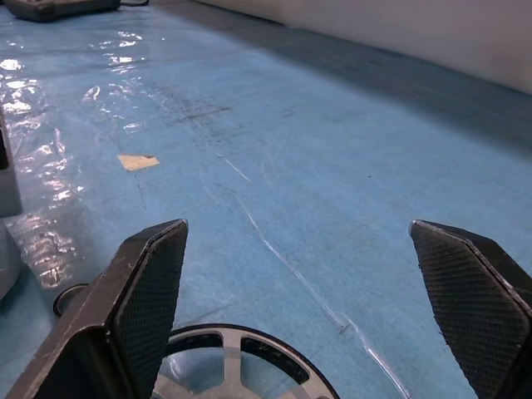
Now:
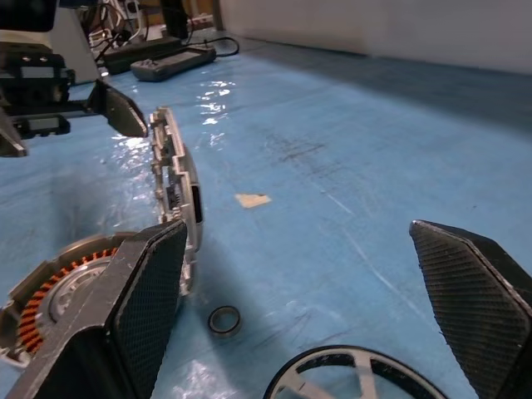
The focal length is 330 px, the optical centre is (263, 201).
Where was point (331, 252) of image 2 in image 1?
[220, 220]
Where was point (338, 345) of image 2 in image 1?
[214, 323]
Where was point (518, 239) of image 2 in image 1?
[404, 209]
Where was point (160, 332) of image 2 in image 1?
on the gripper
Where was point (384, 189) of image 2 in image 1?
[284, 155]
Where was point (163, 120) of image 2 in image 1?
moved
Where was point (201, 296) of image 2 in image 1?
[54, 272]
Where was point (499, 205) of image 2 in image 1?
[391, 176]
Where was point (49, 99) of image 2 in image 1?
out of view
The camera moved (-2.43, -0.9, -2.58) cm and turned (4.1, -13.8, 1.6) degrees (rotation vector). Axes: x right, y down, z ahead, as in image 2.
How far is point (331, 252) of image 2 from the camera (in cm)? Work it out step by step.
Same point in image 1: (220, 220)
Lens distortion: small
Without the rotation = (220, 220) rotated by (-4.1, 13.8, -1.6) degrees = (301, 244)
Parallax in x = 301 - 331 = -30 px
Pixels from centre = 301 - 263 = 38 px
Depth = (focal length * move right - pixels from centre * move ahead) / parallax = (330 * (-2.43) - 38 * (-2.58)) / (-30) = (-801.9 - (-98.04)) / (-30) = -703.86 / (-30) = 23.5 cm
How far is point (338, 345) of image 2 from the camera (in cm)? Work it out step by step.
Same point in image 1: (214, 323)
Lens distortion: small
Without the rotation = (214, 323) rotated by (-4.1, 13.8, -1.6) degrees = (298, 350)
Parallax in x = 298 - 338 = -40 px
Pixels from centre = 298 - 263 = 35 px
Depth = (focal length * move right - pixels from centre * move ahead) / parallax = (330 * (-2.43) - 35 * (-2.58)) / (-40) = (-801.9 - (-90.3)) / (-40) = -711.6 / (-40) = 17.8 cm
